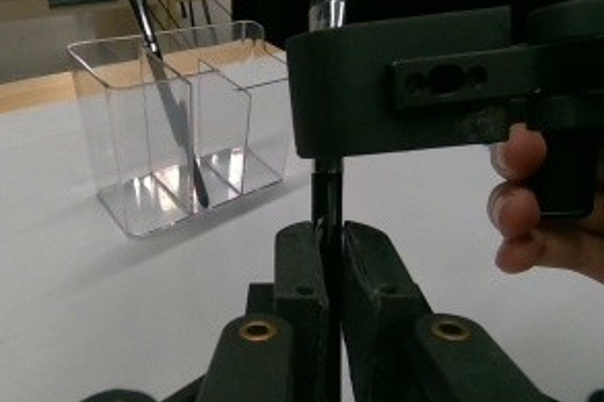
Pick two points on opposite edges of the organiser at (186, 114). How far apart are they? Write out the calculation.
Physical span ≈ 11.8 cm
Edge pixels: (172, 31), (203, 214)
Span in the image = √((203 - 172)² + (214 - 31)²) = 186 px
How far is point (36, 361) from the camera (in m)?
0.214
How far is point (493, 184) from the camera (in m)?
0.380
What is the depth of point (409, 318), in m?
0.070
